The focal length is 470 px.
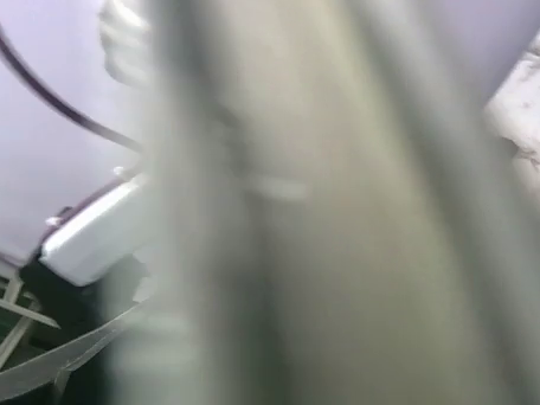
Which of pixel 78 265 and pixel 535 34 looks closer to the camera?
pixel 78 265

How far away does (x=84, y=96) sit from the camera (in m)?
0.655

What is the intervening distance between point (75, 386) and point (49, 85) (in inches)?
25.77

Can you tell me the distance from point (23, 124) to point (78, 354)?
27.00 inches

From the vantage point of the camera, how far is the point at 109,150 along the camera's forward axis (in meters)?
0.697

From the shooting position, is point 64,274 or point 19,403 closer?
point 19,403

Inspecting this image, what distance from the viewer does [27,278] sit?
0.440 meters

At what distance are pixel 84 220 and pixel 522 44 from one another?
2.103 ft

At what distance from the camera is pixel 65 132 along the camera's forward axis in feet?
2.265

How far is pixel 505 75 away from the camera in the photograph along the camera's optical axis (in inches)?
27.09

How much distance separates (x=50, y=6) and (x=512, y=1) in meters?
0.622

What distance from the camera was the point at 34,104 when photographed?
677mm

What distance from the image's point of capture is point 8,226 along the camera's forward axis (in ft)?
2.480

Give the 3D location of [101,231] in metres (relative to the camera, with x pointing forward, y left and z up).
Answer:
(0.421, 0.150, -0.026)

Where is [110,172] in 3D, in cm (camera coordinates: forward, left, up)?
(71.1, 23.7, 4.4)

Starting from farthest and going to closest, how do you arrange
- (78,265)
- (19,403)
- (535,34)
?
(535,34)
(78,265)
(19,403)

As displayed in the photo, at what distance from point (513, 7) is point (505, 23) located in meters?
0.022

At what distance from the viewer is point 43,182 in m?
0.725

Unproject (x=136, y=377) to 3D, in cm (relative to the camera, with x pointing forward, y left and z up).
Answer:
(11.5, 3.3, -4.4)

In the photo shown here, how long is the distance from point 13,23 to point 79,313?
15.74 inches

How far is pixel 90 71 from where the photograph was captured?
64.1 cm

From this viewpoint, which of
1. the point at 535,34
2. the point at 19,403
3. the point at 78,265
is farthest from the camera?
the point at 535,34
